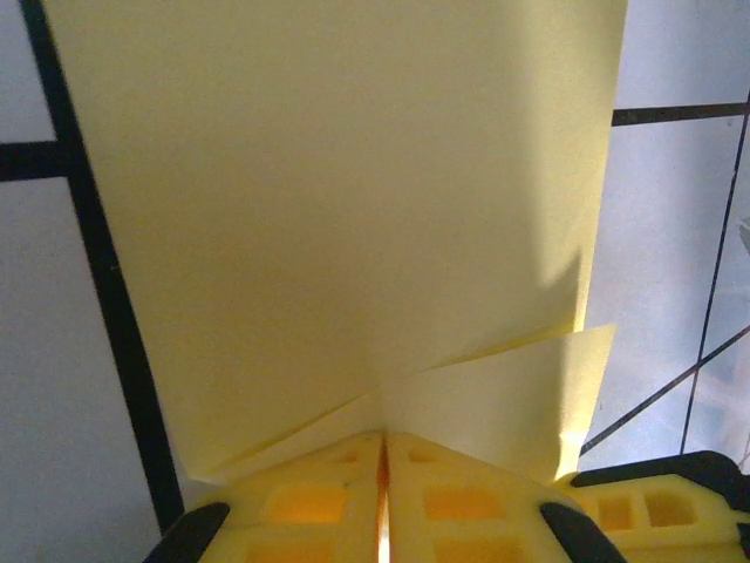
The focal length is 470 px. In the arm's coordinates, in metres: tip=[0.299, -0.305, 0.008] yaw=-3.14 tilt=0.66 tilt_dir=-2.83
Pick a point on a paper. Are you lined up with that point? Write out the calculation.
Paper: at (340, 199)
Spot straight below the gripper: (378, 452)
Error right in the image ~ -0.009 m
Error up in the image ~ 0.051 m
Image right, in the arm's axes = (cos(yaw), sin(yaw)) = (cos(-3.14), sin(-3.14)) = (-1.000, -0.002)
Image up, in the arm's axes = (-sin(yaw), cos(yaw)) = (0.002, -1.000)
Move = error right * image right + error up * image up = -0.009 * (-1.000, -0.002) + 0.051 * (0.002, -1.000) = (0.009, -0.051) m
Goal = tip + move = (0.299, -0.305) + (0.009, -0.051) = (0.308, -0.356) m
Distance to move = sqrt(0.009**2 + (-0.051)**2) = 0.052 m
Lined up (within 0.02 m)? 0.052 >= 0.02, so no
